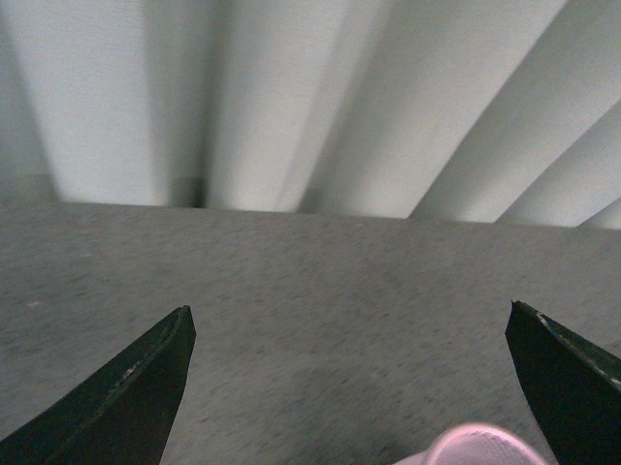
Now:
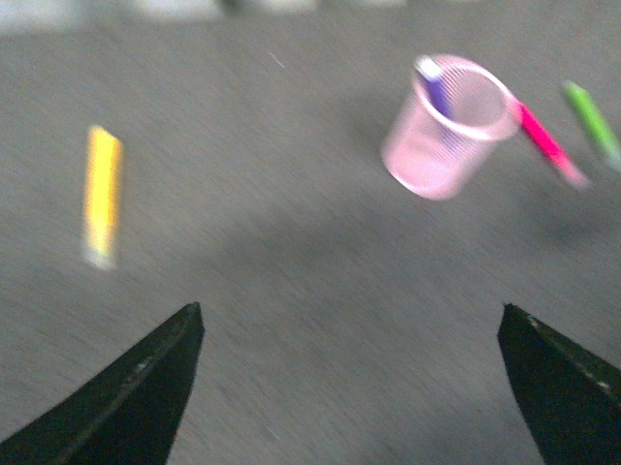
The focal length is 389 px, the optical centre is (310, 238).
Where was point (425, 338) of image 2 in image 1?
out of view
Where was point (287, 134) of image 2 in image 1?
[190, 443]
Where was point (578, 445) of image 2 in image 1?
on the gripper
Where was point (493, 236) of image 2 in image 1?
out of view
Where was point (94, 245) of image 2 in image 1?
out of view
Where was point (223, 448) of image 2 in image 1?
out of view
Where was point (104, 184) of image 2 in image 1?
out of view
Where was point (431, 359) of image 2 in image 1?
out of view
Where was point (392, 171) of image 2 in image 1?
out of view
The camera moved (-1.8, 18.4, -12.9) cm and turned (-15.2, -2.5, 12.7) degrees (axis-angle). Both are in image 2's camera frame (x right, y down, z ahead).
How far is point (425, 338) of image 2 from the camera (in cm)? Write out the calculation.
Match in image 1: out of view, so can't triangulate
Depth by eye: about 31.8 cm
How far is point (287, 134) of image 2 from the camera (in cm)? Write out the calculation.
Match in image 1: (190, 443)
Lens distortion: small
With the camera's turn undone = (190, 443) rotated by (15.2, 2.5, -12.7) degrees = (251, 341)
Shift in y = 341 - 134 = 207 px
Pixels from centre = 341 - 238 = 103 px
Depth = (focal length * move down - pixels from centre * move ahead) / shift = (389 * 18.4 - 103 * (-12.9)) / 207 = (7157.6 - (-1328.7)) / 207 = 8486.3 / 207 = 41.0 cm
